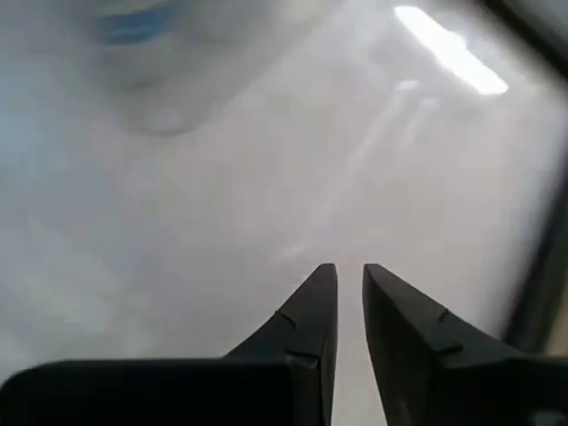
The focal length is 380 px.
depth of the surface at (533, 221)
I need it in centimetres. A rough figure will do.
25 cm.
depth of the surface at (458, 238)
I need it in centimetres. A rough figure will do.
23 cm.
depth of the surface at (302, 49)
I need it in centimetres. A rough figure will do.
23 cm.
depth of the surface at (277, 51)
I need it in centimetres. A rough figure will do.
23 cm.
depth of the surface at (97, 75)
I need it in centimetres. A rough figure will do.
20 cm.
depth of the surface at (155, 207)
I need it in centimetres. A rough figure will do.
19 cm.
